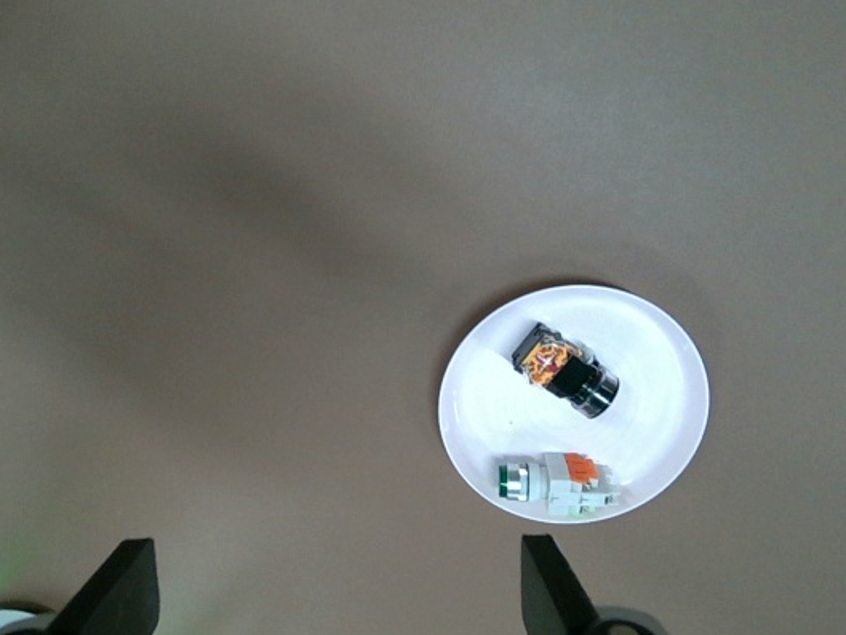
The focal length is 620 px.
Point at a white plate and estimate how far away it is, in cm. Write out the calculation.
Position in the image: (498, 419)
Edges: (440, 403), (707, 403)
Apparent size = 707 - 440 = 267 px
Actual size ≈ 18.4 cm
Depth = focal length × actual size / apparent size = 620 × 18.4 / 267 = 42.7 cm
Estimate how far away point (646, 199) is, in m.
0.40
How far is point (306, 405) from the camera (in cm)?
47.2
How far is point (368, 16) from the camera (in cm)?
38.2
